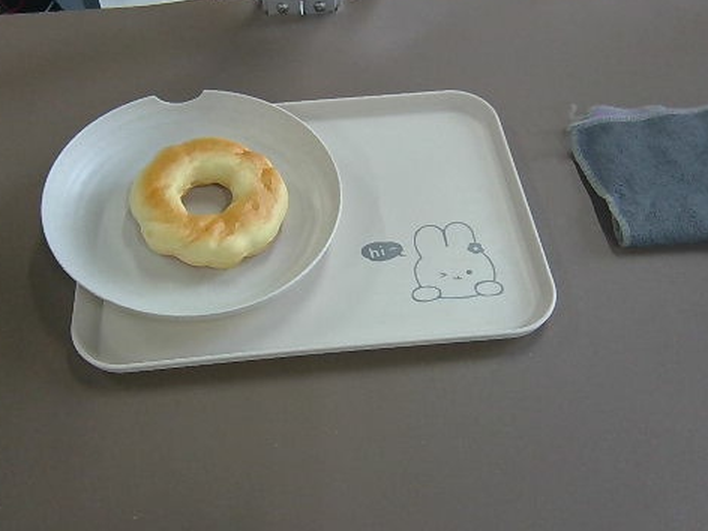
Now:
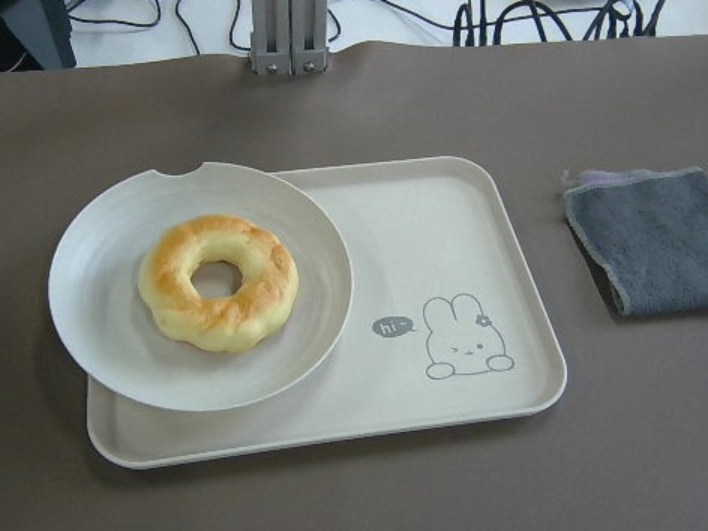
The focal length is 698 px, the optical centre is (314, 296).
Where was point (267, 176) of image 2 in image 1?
[267, 104]
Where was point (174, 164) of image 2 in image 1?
[176, 92]
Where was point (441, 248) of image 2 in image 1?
[439, 178]
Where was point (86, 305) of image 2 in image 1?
[79, 219]
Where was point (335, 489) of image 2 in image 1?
[309, 401]
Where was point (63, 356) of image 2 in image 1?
[54, 266]
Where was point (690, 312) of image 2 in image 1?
[696, 246]
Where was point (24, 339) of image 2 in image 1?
[21, 253]
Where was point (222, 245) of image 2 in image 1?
[214, 166]
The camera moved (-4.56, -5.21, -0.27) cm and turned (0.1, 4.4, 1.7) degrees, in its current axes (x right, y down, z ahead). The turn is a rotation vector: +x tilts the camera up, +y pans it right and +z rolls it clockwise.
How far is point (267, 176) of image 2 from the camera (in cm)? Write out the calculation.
In image 1: (267, 104)
Lens distortion: small
With the camera's turn undone = (267, 104) rotated by (-0.1, -4.4, -1.7) degrees = (207, 106)
Disparity in y = 106 - 176 = -70 px
Pixels from centre = 106 - 296 = -190 px
Depth = (focal length * move down - pixels from centre * move ahead) / disparity = (698 * (-5.21) - (-190) * (-0.27)) / (-70) = (-3636.58 - 51.3) / (-70) = -3687.88 / (-70) = 52.7 cm
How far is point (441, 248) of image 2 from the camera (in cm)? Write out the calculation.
In image 1: (439, 178)
Lens distortion: small
With the camera's turn undone = (439, 178) rotated by (-0.1, -4.4, -1.7) degrees = (381, 178)
Disparity in y = 178 - 248 = -70 px
Pixels from centre = 178 - 296 = -118 px
Depth = (focal length * move down - pixels from centre * move ahead) / disparity = (698 * (-5.21) - (-118) * (-0.27)) / (-70) = (-3636.58 - 31.86) / (-70) = -3668.44 / (-70) = 52.4 cm
